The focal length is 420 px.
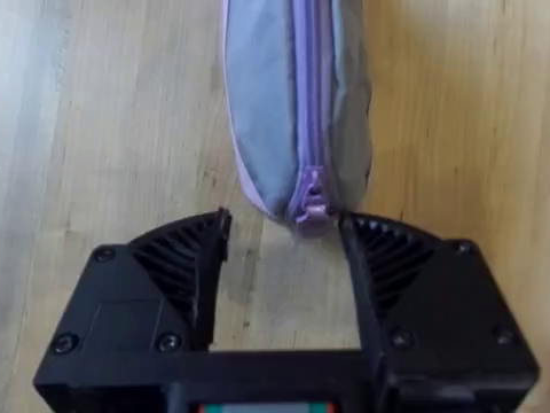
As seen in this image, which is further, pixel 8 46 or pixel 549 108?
pixel 549 108

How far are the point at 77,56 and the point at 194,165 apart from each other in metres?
0.10

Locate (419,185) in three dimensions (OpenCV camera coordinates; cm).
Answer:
(9.8, -1.4, 28.0)

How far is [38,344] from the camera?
0.26 meters

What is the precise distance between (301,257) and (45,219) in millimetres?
163

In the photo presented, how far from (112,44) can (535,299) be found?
1.079 ft

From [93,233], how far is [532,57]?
1.043 feet

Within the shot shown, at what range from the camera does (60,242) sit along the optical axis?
0.27 metres

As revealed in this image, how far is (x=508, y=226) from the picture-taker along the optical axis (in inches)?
11.17

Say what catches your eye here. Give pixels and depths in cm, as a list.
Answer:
- bag (295, 91): 19.3 cm

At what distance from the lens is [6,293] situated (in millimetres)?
262

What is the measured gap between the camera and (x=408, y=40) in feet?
0.93

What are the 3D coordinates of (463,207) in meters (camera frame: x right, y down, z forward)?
(0.128, 0.000, 0.282)

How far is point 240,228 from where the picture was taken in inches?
10.72

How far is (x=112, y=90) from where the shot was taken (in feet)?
0.88

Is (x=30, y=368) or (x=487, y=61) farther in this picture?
(x=487, y=61)

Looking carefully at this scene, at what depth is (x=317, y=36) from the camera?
19.2 cm
